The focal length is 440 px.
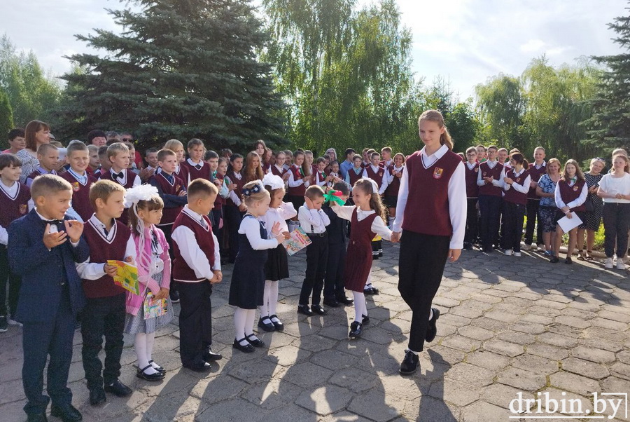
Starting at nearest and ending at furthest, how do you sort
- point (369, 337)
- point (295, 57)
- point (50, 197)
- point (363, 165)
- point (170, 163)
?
1. point (50, 197)
2. point (369, 337)
3. point (170, 163)
4. point (363, 165)
5. point (295, 57)

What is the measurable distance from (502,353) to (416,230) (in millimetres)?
1608

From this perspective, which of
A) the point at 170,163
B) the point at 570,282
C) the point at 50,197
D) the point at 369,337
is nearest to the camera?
the point at 50,197

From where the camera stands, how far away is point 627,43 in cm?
2303

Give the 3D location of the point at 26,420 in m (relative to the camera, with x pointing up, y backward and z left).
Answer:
(-1.46, -3.08, 2.01)

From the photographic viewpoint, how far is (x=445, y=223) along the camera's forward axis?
152 inches

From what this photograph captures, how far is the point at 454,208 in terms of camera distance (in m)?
3.83

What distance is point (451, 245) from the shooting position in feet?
12.7

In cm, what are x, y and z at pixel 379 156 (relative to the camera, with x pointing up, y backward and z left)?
(137, -1118, -164)

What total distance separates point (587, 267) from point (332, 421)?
7.29m

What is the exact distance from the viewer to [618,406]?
343 cm

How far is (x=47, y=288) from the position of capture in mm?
3004

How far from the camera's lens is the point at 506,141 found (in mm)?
29969

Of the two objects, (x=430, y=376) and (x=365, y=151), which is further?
(x=365, y=151)

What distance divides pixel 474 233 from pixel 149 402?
869cm

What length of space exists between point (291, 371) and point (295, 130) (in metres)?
15.2

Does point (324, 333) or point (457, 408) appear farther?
point (324, 333)

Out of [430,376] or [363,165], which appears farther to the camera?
[363,165]

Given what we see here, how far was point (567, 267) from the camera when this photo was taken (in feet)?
27.3

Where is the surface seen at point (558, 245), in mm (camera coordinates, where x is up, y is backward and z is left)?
(-691, -8805, -4867)

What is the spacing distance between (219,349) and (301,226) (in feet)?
5.87

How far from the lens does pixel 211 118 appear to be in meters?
11.9

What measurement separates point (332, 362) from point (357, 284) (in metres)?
0.97
